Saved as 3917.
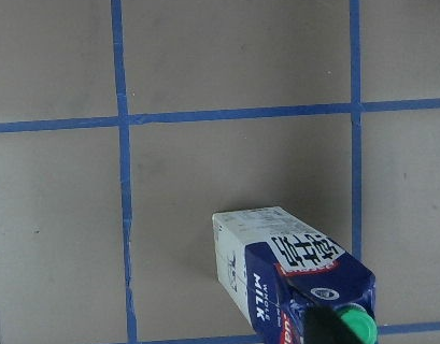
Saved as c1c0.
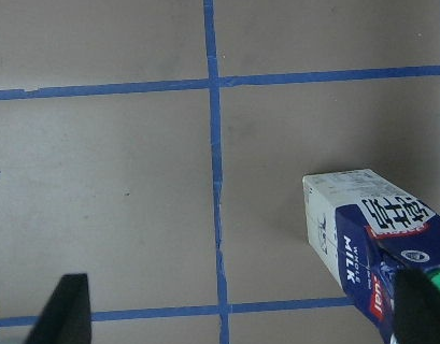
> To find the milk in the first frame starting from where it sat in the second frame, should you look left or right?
left
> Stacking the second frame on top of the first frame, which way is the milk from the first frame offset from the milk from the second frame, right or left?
left
